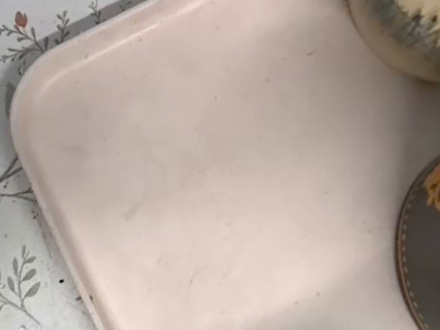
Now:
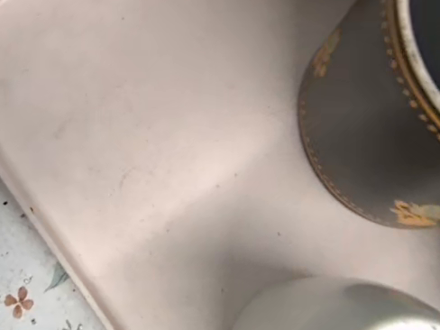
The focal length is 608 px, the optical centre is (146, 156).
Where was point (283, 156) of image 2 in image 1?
[373, 281]
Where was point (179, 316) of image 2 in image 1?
out of view
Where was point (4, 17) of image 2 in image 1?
[89, 77]
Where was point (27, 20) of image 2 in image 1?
[112, 83]
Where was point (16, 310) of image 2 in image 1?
out of view
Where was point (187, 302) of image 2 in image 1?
out of view
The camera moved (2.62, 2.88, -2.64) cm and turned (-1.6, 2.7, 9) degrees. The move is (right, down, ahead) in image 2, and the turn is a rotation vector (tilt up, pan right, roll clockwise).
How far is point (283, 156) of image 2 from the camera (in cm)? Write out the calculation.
Same point in image 1: (373, 281)
Lens distortion: small, but non-square pixels can throw off triangulation
Depth by eye: about 29.9 cm
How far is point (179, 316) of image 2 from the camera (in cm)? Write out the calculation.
Same point in image 1: out of view, so can't triangulate
Depth by eye: about 28.1 cm
